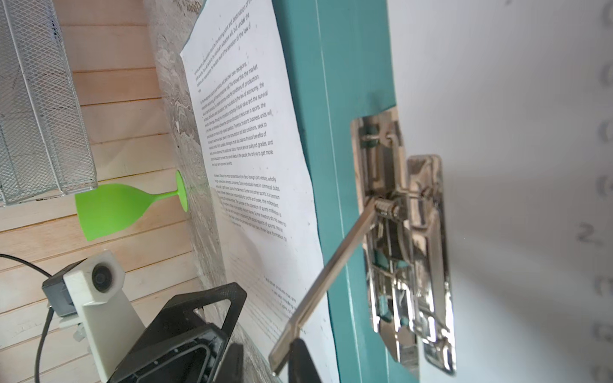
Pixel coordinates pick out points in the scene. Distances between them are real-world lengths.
The distance separating the point at [292, 192] and the point at [176, 313] is roughly 149 millimetres.
Of the point at [535, 194] and the point at [176, 313], the one sitting further away is the point at [176, 313].
The scene depth at the point at [171, 381] is 185 millimetres.
The estimated distance from the point at [287, 155] to the point at [79, 240] is 558 millimetres.
Measured in 3D, the distance from the point at [535, 194] to the point at [171, 381] is 219 millimetres.
